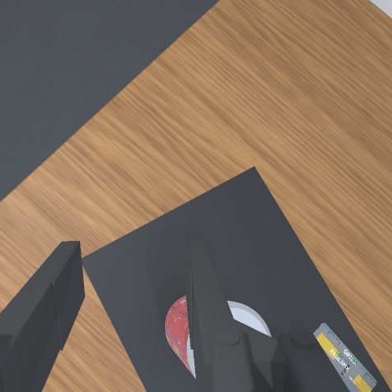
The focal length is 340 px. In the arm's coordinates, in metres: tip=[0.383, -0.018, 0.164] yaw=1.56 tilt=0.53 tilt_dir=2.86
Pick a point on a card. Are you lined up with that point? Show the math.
Card: pixel (345, 361)
Going straight down, the gripper lands at: (122, 273)
Gap right in the picture ~ 0.247 m
Gap up in the picture ~ -0.097 m
Picture right, in the arm's axes = (cos(yaw), sin(yaw)) = (cos(1.56), sin(1.56)) = (0.011, 1.000)
Picture up, in the arm's axes = (-sin(yaw), cos(yaw)) = (-1.000, 0.011)
Move = gap right * picture right + gap up * picture up = 0.247 * (0.011, 1.000) + (-0.097) * (-1.000, 0.011) = (0.100, 0.246) m
New position = tip + move = (0.383, -0.018) + (0.100, 0.246) = (0.483, 0.228) m
Distance to move = sqrt(0.100**2 + 0.246**2) = 0.266 m
Lined up (within 0.02 m)? 0.266 >= 0.02, so no
